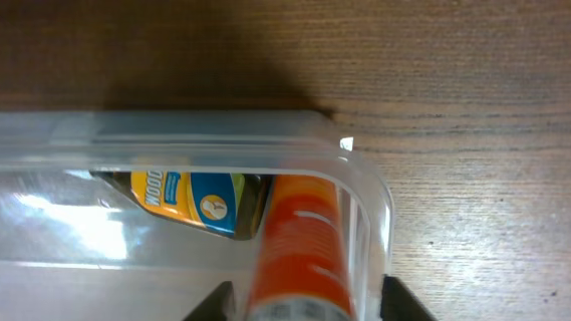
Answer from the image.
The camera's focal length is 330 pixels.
distance from fingertips to the container at <98, 272>? Report lengths in inches.
About 8.2 in straight-line.

